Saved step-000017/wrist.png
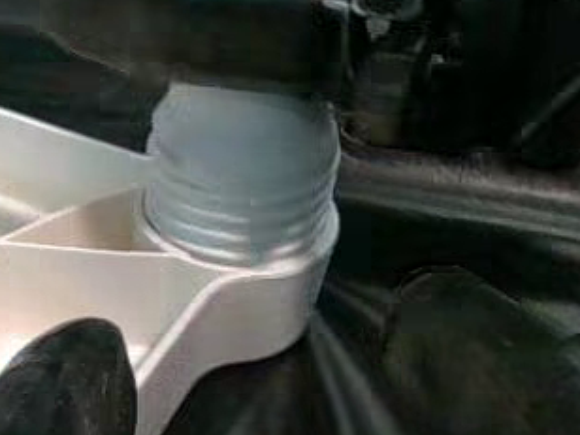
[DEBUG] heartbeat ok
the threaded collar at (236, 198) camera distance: 17.4 cm.
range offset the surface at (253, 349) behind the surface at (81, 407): 12.6 cm.
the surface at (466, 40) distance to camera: 13.7 cm.
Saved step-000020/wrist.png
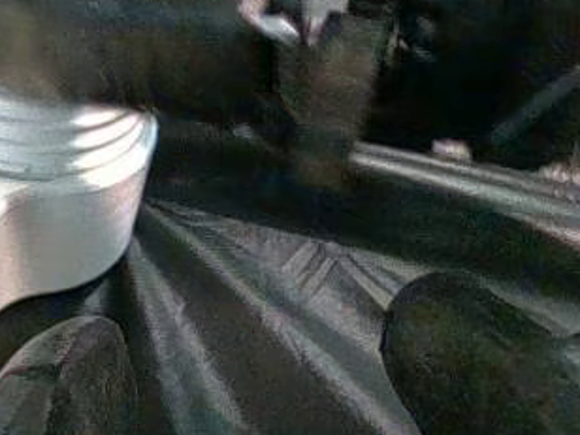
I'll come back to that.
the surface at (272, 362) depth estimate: 17.5 cm.
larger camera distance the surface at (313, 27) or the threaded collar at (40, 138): The threaded collar at (40, 138).
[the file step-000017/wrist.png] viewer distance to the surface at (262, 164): 17.0 cm.
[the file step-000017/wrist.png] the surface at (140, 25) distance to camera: 13.8 cm.
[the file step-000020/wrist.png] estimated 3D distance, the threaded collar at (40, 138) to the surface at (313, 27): 6.5 cm.
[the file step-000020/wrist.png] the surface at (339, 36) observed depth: 10.0 cm.
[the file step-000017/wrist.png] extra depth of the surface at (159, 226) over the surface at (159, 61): 4.1 cm.
